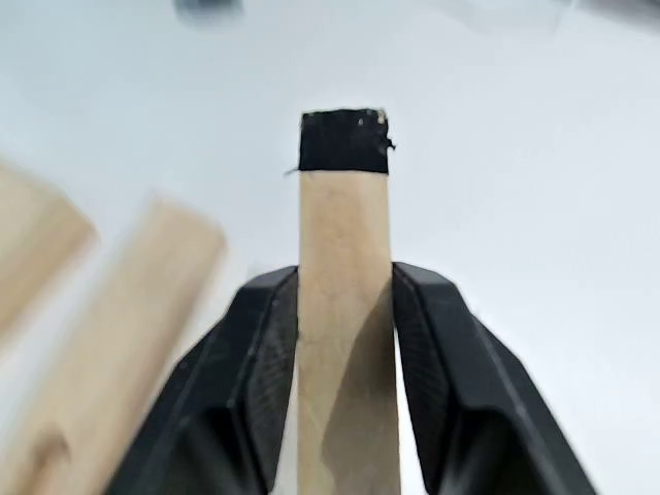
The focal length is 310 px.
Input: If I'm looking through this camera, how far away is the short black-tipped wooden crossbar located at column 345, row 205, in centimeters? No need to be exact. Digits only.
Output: 10
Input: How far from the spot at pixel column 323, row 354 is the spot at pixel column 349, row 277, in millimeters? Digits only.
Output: 23
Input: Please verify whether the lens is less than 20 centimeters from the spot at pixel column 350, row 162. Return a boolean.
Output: true
